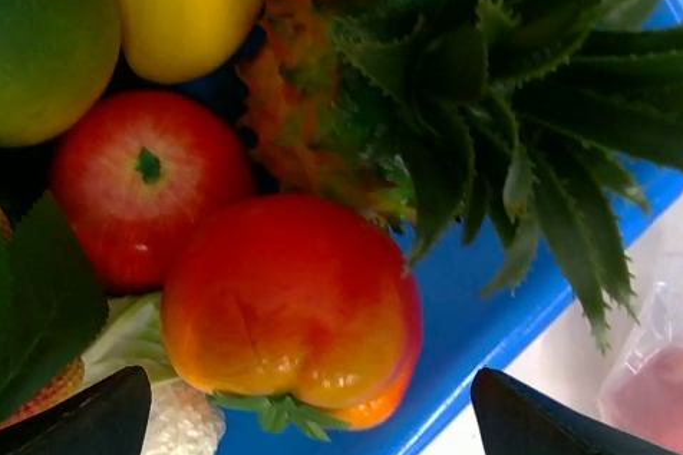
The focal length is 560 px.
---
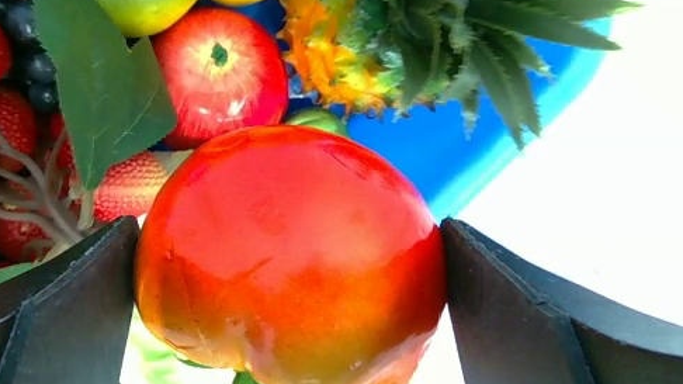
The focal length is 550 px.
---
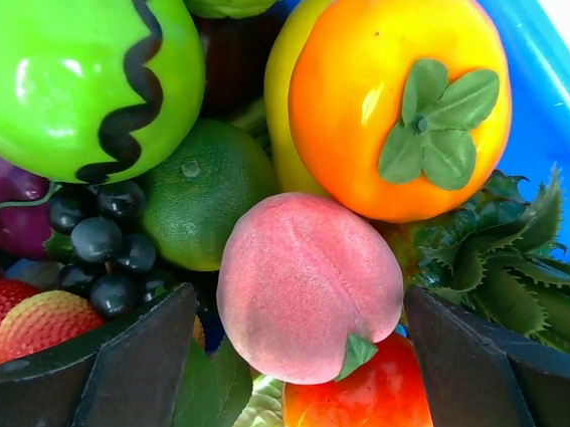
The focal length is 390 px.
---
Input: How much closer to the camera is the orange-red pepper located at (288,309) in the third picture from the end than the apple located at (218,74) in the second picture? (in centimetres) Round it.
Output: 12
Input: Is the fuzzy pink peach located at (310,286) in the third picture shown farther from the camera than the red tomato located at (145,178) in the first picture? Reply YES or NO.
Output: NO
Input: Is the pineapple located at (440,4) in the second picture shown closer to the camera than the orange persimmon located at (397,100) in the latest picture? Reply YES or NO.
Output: NO
